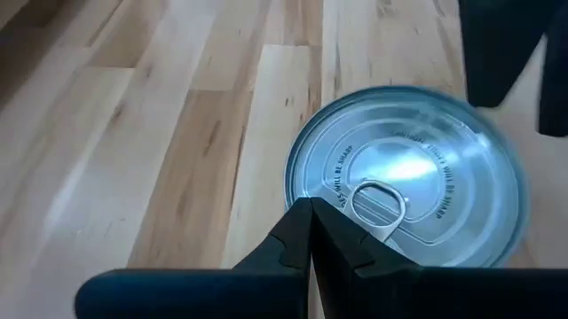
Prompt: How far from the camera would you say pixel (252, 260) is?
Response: around 6.0 cm

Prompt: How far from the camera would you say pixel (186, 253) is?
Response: around 13.6 cm

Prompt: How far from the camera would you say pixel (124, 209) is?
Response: around 14.8 cm

